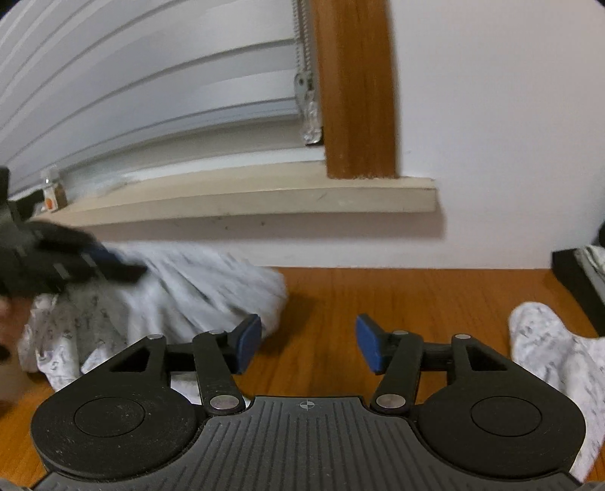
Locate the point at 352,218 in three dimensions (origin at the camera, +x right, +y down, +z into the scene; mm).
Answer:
(50, -43, 317)

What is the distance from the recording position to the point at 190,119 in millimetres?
333

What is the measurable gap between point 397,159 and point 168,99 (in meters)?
0.32

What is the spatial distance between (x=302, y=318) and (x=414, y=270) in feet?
0.49

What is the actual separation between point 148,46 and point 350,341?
0.47 metres

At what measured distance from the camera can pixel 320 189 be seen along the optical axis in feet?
0.87

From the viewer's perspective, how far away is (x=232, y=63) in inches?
11.34

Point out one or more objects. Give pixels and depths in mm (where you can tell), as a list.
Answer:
- printed white garment (182, 287)
- window sill (265, 196)
- wooden table (397, 298): 282 mm

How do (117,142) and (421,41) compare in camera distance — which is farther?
(117,142)

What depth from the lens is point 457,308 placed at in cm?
25.6

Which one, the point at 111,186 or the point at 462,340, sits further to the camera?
the point at 111,186

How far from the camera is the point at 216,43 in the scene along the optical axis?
0.896 ft

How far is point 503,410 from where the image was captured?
4.5cm

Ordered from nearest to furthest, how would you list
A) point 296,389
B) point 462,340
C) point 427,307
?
point 462,340
point 296,389
point 427,307

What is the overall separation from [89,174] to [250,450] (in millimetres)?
587

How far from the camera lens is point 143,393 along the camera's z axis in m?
0.05

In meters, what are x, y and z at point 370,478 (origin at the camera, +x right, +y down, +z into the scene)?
(0.010, 0.037, 0.035)

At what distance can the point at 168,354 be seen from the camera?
78 mm
